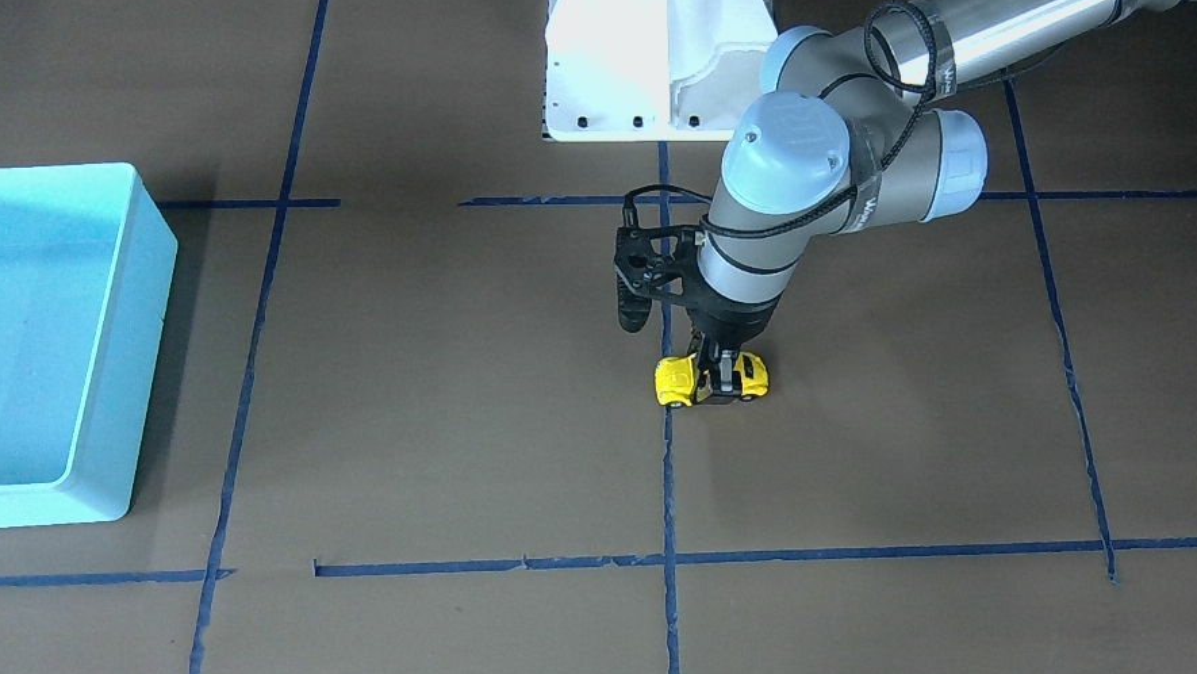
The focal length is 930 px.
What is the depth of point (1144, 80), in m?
1.09
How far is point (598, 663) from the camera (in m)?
0.79
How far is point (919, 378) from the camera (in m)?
0.92
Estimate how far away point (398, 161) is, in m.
1.01
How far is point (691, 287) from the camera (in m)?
0.72
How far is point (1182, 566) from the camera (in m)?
0.85
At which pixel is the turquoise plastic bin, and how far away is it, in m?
(18, 320), 0.896 m
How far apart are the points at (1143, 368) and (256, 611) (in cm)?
85.8
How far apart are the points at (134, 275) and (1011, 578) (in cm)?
83.8
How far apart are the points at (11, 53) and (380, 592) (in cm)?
78.2
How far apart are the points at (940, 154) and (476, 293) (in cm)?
49.5
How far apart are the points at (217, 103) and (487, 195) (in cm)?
32.4
